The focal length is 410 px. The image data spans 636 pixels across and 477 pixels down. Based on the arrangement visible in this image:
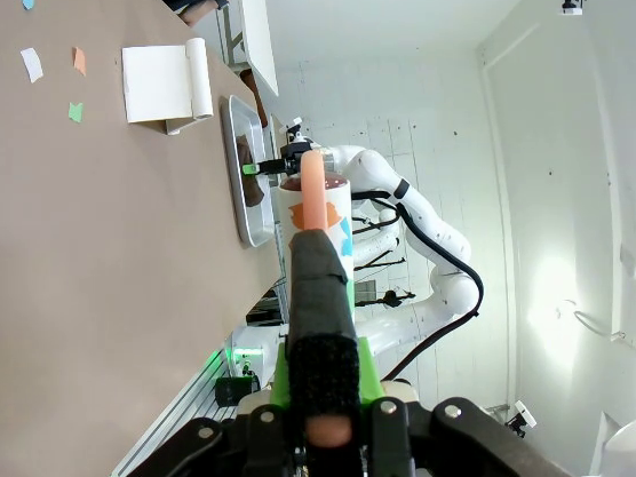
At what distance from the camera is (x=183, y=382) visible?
0.52 m

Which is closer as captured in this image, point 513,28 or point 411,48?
point 513,28

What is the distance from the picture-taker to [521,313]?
361.4cm

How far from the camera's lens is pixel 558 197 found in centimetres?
270.2

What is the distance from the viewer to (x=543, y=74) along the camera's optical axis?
260.8cm

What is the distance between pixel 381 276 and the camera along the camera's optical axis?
3.70m

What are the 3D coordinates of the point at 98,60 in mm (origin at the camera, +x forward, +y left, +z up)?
(393, 246, 205)

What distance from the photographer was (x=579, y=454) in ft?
7.65

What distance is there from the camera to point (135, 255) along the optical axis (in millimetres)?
449

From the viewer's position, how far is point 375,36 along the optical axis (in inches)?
137.37

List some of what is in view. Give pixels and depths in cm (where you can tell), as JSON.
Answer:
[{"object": "scraps", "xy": [76, 112], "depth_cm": 35.1}, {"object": "table", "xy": [56, 262], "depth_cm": 30.7}, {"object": "pinkish rod", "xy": [312, 188]}]

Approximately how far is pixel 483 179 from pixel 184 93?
388.7cm

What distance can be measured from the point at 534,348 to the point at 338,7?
11.078 ft

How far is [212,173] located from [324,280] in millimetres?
681

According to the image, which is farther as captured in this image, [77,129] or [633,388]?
[633,388]

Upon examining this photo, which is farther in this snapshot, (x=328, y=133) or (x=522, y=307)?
(x=328, y=133)

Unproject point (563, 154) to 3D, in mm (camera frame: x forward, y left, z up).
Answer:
(2557, -1747, 615)

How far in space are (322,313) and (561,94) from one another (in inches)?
120.15
